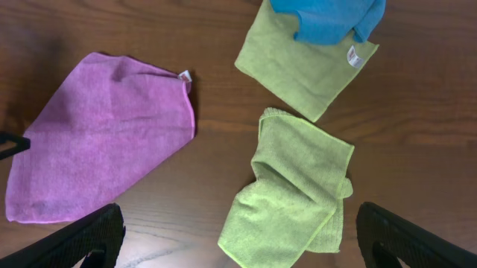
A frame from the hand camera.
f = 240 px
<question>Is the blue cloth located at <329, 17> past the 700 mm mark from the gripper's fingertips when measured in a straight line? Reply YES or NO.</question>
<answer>NO</answer>
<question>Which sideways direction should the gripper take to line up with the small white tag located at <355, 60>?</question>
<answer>right</answer>
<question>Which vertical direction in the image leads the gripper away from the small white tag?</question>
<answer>down</answer>
